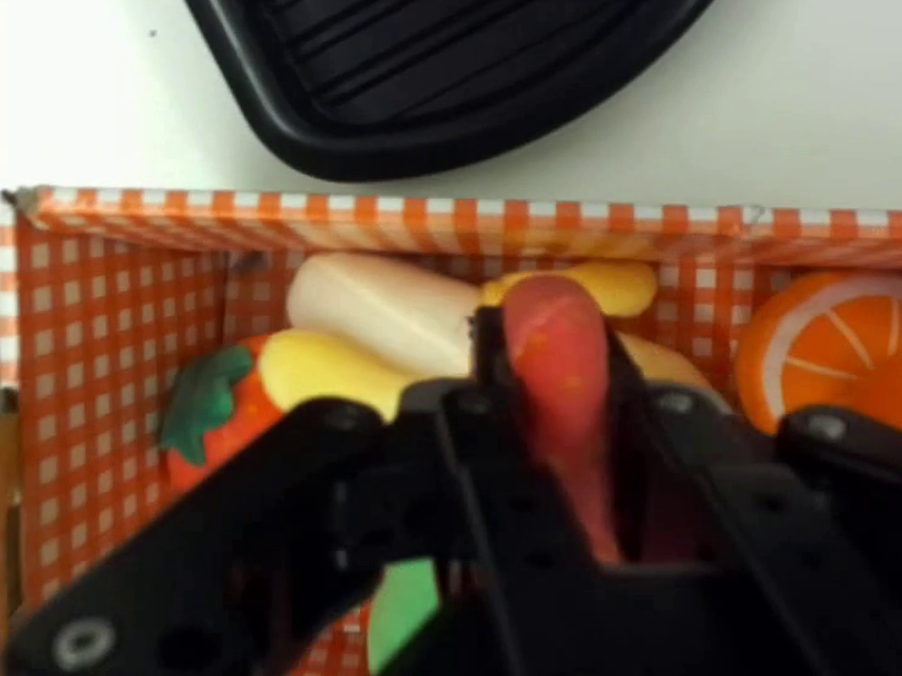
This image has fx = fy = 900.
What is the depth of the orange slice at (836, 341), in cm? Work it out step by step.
Real size ≈ 3.0 cm
Endpoints: (802, 277), (857, 379)
Size in the image = √((857 − 802)² + (379 − 277)²) = 116 px
Depth = focal length × real size ÷ size in the image = 900 × 3.0 ÷ 116 = 23.3 cm
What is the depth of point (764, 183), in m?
0.28
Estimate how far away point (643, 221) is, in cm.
16.8
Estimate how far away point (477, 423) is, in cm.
12.2
